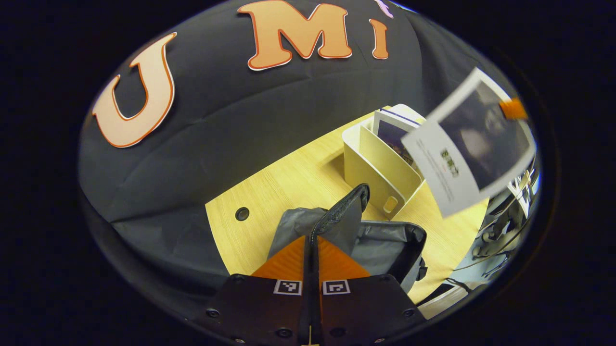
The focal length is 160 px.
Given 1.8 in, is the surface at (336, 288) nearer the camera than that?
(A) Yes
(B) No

B

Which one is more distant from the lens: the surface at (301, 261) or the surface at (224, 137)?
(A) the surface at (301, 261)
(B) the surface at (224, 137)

B

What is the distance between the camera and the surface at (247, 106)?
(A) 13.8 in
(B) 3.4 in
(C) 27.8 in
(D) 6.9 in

A

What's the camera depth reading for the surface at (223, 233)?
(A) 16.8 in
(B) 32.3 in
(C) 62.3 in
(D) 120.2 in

A

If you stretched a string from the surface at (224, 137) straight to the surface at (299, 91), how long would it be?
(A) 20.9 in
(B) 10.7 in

B

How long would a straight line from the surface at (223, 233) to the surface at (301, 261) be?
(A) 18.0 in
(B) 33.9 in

A

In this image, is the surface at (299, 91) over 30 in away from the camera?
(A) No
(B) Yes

A

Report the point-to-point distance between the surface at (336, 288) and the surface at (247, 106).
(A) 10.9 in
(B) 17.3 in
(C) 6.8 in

B

